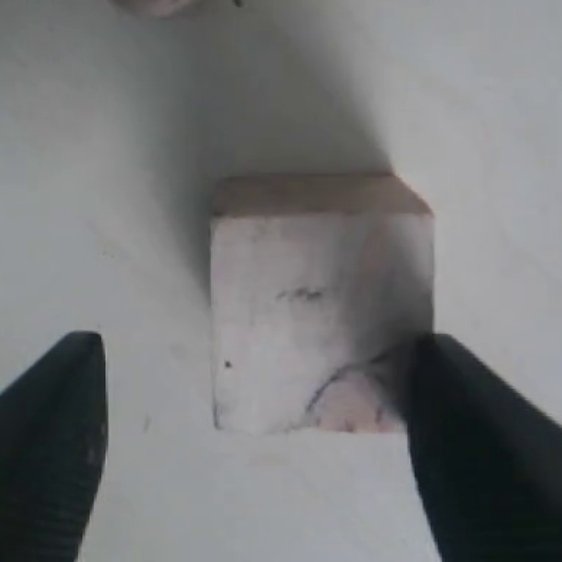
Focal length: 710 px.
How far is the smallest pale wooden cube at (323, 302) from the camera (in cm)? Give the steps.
Actual size ~ 3.7 cm
Endpoints: (211, 304), (434, 302)
Size in the image = sqrt((434 - 211)**2 + (304 - 302)**2) = 223 px
Distance = focal length * actual size / size in the image = 710 * 3.7 / 223 = 11.8 cm
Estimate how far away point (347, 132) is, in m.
0.16
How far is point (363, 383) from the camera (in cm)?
12.0
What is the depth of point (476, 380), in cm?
9.9
